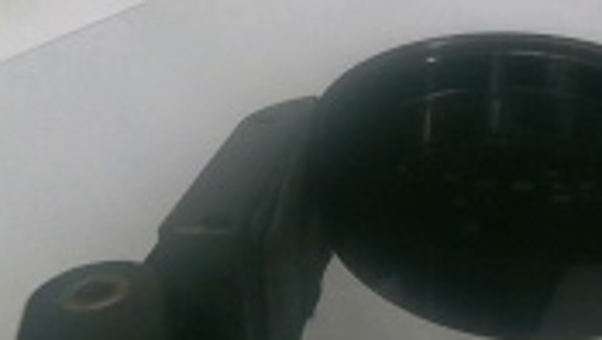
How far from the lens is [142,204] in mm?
163

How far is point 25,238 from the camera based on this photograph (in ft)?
0.52

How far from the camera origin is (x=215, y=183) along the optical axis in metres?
0.08

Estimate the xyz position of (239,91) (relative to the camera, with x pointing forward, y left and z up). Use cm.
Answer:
(17.8, 1.3, 1.8)

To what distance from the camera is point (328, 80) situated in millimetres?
181

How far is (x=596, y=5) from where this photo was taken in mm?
197

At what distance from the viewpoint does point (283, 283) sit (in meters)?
0.08

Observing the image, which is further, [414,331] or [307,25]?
[307,25]

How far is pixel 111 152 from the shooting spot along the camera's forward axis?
169 mm

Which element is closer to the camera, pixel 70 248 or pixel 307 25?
pixel 70 248

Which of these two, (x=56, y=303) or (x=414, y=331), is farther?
(x=414, y=331)

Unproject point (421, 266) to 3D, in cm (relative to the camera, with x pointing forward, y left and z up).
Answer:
(7.9, -1.3, -1.0)

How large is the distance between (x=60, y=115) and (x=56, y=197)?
2.0 centimetres

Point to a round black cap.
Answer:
(524, 187)

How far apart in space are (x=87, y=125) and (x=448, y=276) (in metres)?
0.11

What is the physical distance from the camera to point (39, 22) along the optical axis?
186 mm

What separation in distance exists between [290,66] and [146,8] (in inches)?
1.48

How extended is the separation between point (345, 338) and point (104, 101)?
0.07 m
